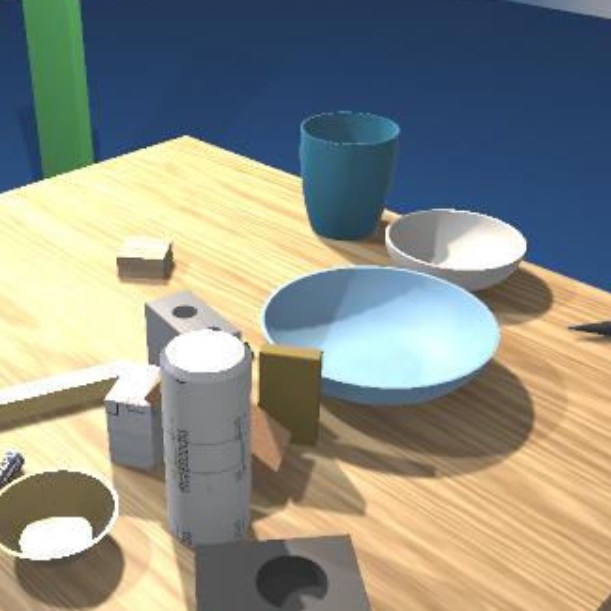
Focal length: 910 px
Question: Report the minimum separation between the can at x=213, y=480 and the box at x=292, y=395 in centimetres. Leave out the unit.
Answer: 6.8

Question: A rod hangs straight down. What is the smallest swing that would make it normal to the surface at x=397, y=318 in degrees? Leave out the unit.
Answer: 34

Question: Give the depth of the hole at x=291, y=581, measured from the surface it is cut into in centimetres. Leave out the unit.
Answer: 1.5

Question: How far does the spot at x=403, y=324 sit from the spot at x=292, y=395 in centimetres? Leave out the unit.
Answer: 18.7

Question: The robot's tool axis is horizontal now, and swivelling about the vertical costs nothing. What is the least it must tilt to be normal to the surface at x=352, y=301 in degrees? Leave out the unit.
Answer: 46

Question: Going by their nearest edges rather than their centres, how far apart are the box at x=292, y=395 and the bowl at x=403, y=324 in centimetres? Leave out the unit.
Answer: 1.0

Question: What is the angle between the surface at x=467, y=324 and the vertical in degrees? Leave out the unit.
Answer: 37

